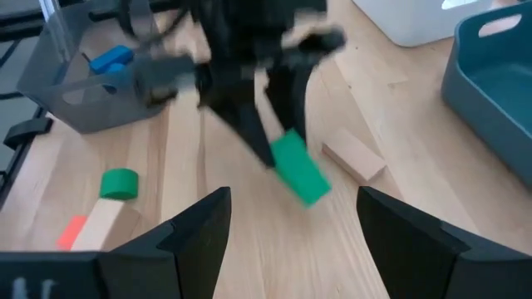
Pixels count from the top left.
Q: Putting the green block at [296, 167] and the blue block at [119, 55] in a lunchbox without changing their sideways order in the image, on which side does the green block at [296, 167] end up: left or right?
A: Right
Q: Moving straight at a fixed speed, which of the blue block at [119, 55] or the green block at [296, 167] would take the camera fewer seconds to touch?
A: The green block
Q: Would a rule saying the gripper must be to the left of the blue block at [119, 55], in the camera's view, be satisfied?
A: No
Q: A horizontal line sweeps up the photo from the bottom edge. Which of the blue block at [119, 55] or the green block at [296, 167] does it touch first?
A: The green block
